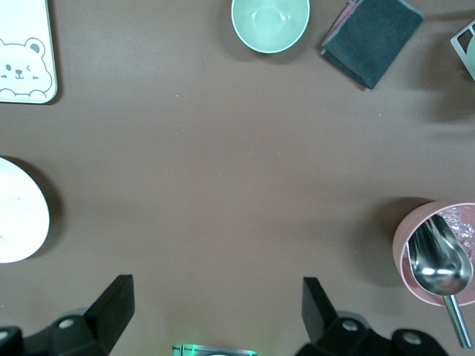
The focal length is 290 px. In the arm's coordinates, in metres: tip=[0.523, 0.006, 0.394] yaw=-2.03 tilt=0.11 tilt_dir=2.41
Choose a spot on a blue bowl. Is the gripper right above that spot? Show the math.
Blue bowl: pixel (269, 26)
Where the gripper would land: (237, 165)
Gap right in the picture ≈ 0.056 m
Gap up in the picture ≈ 0.237 m
Picture right, in the arm's axes = (cos(yaw), sin(yaw)) = (cos(-2.03), sin(-2.03)) = (-0.443, -0.896)
Picture up, in the arm's axes = (-sin(yaw), cos(yaw)) = (0.896, -0.443)
Move = gap right × picture right + gap up × picture up = 0.056 × (-0.443, -0.896) + 0.237 × (0.896, -0.443) = (0.188, -0.155) m
New position = tip + move = (0.523, 0.006) + (0.188, -0.155) = (0.711, -0.149) m
Length of the move = √(0.188² + (-0.155)²) = 0.244 m
Lined up (within 0.02 m)? 0.244 ≥ 0.02, so no
